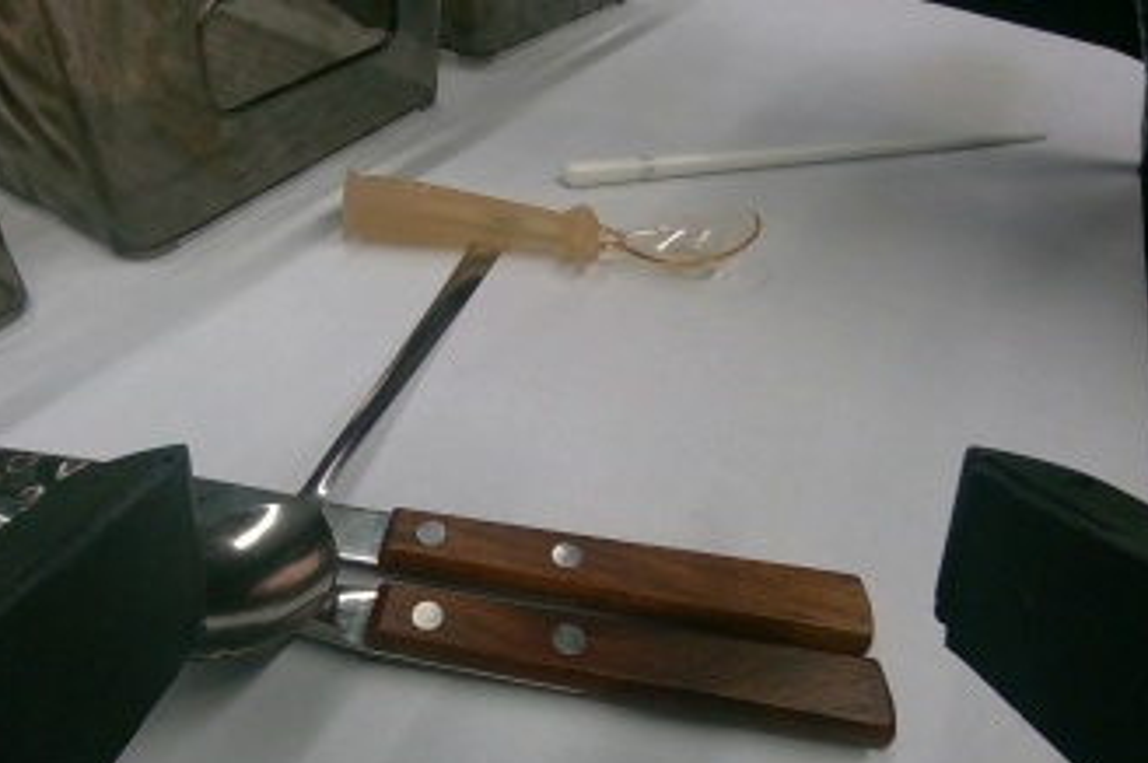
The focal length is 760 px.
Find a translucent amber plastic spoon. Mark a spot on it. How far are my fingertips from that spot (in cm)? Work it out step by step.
Where the fingertips would meet: at (565, 471), depth: about 11.4 cm
Translucent amber plastic spoon: at (404, 211), depth: about 23.1 cm
Forward = object depth - fingertip depth = 23.1 - 11.4 = 11.7 cm
Right of the fingertips: about -3.9 cm
Down from the fingertips: about -7.1 cm
Total distance = sqrt(forward^2 + right^2 + down^2) = sqrt(11.7^2 + (-3.9)^2 + (-7.1)^2) = 14.2 cm
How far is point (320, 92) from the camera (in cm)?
24.5
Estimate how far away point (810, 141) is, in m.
0.321
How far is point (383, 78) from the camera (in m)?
0.268
